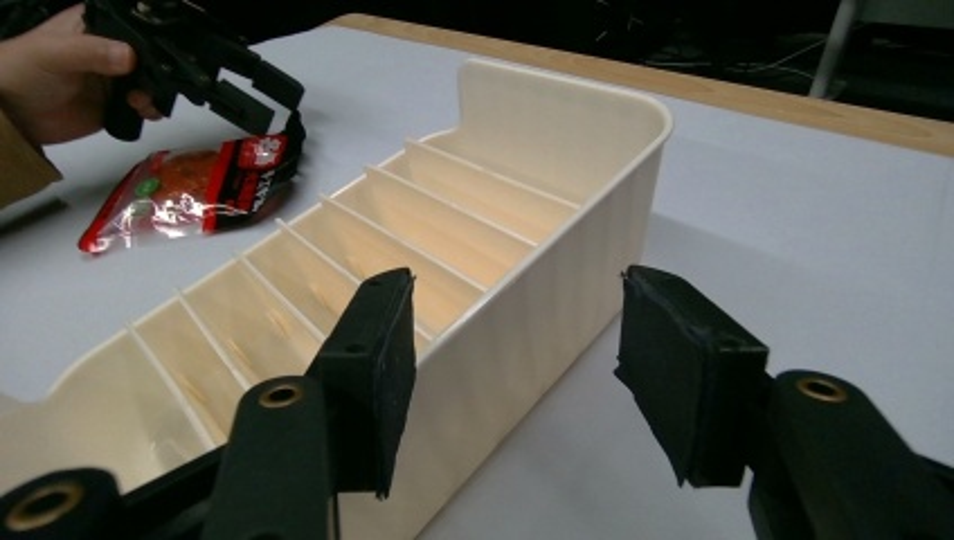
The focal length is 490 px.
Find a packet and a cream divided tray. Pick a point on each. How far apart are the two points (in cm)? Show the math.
Packet: pixel (194, 192), depth: about 34.5 cm
Cream divided tray: pixel (505, 205), depth: about 22.5 cm
Gap in the image plane: about 21.4 cm
Depth gap = 34.5 - 22.5 = 12.0 cm
Total distance = sqrt(gap in the image plane^2 + depth gap^2) = sqrt(21.4^2 + 12.0^2) = 24.5 cm
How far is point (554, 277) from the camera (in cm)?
15.3
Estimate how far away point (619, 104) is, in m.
0.195
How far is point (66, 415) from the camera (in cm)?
18.5
